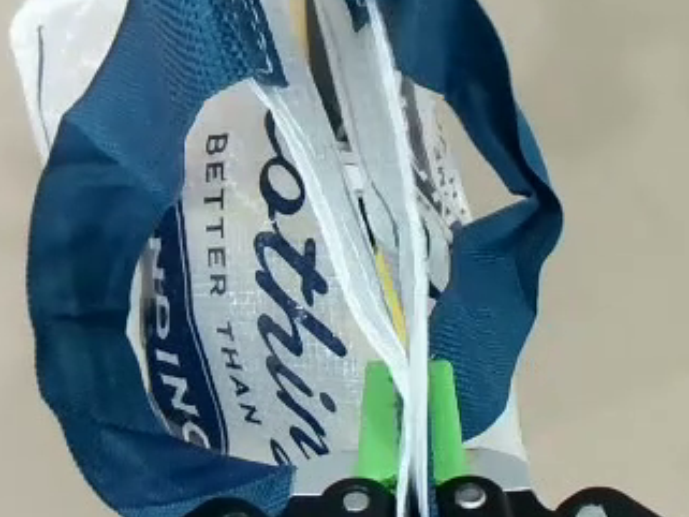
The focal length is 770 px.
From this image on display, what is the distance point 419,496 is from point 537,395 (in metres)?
0.30

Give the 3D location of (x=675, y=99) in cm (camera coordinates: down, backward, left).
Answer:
(-9.2, -41.0, -18.8)

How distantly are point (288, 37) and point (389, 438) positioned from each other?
6.8 centimetres

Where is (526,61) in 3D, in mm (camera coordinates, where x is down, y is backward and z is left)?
(-105, -394, -95)

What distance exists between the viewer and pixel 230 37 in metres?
0.12

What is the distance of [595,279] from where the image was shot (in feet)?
1.33

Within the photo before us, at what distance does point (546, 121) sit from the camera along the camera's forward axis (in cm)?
39.7

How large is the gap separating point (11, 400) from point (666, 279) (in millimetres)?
358

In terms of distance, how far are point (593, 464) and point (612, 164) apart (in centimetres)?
16.9

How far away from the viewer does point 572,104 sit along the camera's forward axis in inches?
15.74

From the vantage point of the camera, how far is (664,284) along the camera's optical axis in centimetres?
41.2

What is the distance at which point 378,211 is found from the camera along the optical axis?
5.15 inches

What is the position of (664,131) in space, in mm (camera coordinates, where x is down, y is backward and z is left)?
(-73, -409, -180)

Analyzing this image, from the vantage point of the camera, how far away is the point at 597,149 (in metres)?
0.40

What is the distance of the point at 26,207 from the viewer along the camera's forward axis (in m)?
0.36

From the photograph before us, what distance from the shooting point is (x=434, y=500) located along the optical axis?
11.3 centimetres

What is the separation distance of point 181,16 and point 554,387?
1.081 ft
